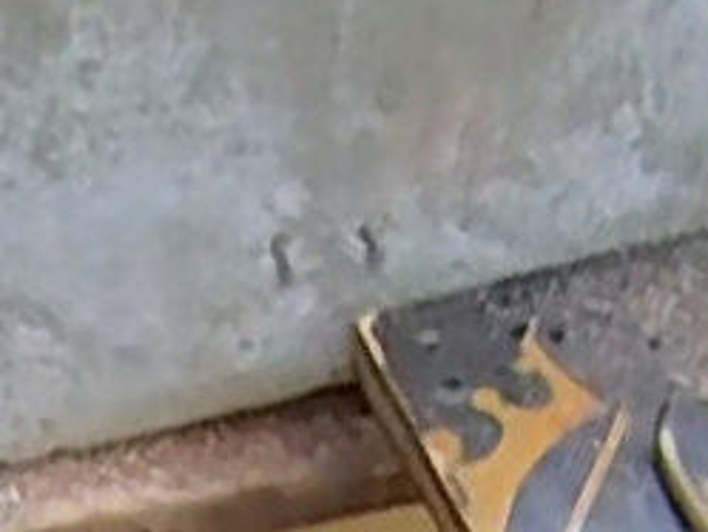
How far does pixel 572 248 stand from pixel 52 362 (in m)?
0.243

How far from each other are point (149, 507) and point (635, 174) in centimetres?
26.9

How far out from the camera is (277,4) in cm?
68.2

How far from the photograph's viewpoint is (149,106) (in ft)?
2.274

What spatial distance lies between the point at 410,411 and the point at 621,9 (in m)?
0.190

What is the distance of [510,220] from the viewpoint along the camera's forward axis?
0.792 meters

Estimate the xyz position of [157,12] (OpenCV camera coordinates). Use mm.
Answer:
(-74, -95, 667)

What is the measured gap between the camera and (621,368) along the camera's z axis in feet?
2.454

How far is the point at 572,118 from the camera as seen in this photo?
76.8cm

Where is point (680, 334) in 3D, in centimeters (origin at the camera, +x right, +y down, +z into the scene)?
(14.4, 3.0, 76.3)

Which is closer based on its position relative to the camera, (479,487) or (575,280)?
(479,487)

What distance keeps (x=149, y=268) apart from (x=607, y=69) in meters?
0.215

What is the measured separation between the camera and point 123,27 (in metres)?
0.665

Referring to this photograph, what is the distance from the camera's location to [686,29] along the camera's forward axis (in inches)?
29.80

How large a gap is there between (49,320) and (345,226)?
13.3 cm

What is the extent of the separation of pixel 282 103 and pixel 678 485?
22.2 cm

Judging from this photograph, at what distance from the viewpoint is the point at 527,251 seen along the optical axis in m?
0.807

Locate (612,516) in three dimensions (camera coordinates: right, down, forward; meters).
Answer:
(0.102, 0.099, 0.687)

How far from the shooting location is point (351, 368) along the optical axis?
2.669 feet

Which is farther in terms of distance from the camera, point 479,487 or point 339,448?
point 339,448
